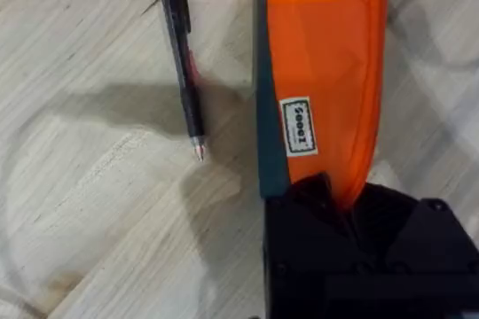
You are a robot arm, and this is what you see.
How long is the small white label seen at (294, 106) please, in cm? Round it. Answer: 3 cm
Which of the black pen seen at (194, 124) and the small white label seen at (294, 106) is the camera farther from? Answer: The black pen
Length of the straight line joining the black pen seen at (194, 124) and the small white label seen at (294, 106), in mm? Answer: 83 mm
